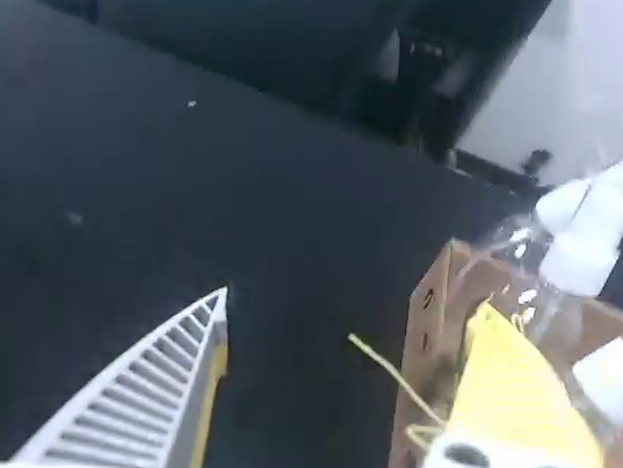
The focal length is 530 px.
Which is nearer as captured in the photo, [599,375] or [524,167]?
[599,375]

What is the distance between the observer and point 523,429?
89 mm

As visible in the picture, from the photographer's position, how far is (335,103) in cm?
83.7

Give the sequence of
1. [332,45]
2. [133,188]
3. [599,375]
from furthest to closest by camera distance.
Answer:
[332,45]
[133,188]
[599,375]

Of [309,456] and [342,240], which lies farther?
[342,240]

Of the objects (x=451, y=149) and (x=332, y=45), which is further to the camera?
(x=451, y=149)

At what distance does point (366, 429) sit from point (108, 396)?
0.702 feet

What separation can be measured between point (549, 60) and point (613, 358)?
5.958 feet

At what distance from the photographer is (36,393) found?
0.785 ft

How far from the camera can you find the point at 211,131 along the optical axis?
0.41m

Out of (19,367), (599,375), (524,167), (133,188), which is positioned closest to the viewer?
(599,375)

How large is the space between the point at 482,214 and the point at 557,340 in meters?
0.27

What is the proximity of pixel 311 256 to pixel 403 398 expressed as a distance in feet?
0.36

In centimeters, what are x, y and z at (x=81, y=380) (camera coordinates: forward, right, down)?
(25.0, -10.9, 6.9)

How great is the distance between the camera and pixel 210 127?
1.365 ft

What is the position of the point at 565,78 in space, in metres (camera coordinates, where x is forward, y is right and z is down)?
(1.690, 0.802, -0.492)

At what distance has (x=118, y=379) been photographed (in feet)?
0.31

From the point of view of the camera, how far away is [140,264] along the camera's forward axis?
0.30m

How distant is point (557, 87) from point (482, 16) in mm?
332

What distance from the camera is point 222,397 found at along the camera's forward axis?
0.27 m

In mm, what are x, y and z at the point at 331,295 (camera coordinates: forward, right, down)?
(336, 12, 39)

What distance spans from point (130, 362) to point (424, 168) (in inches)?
15.96

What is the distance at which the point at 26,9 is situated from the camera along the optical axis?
1.461ft
